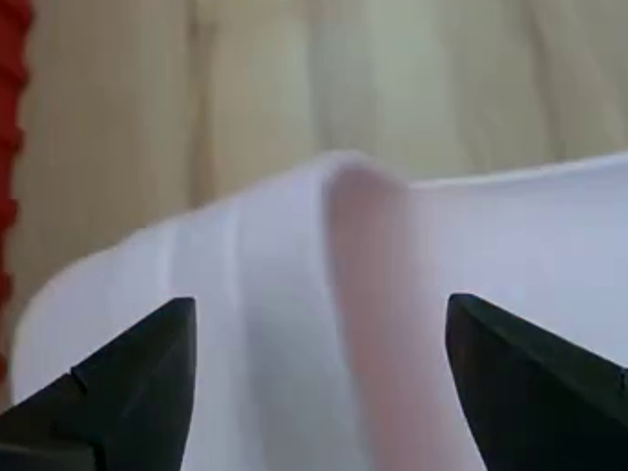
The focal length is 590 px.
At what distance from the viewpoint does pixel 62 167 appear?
0.232m

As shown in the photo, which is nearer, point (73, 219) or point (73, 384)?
point (73, 384)

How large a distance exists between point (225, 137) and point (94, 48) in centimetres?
8.4

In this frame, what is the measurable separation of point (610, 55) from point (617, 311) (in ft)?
0.237

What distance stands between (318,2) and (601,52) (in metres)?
0.094

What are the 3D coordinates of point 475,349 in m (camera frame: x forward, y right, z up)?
(0.096, 0.025, -0.018)

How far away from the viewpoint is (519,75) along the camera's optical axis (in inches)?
7.07

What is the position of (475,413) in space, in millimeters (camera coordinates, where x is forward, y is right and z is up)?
(98, 26, -28)

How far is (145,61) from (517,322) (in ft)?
0.622

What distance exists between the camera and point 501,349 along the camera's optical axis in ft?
0.291

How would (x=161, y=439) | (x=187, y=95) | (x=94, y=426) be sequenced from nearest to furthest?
(x=94, y=426), (x=161, y=439), (x=187, y=95)

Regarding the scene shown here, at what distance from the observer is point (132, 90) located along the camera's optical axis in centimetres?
23.1

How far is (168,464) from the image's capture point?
0.086m

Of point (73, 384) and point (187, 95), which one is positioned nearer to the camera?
point (73, 384)

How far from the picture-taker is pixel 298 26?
0.212m

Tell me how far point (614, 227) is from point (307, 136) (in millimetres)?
95

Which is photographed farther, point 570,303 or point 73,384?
point 570,303

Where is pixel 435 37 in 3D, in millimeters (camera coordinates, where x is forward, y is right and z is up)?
(192, 39, 64)

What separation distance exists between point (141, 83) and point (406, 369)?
0.150 meters

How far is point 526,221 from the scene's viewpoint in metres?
0.170

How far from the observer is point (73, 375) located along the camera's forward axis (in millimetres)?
72

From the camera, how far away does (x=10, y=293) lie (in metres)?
0.222

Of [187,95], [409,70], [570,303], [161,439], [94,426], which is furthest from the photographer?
[187,95]
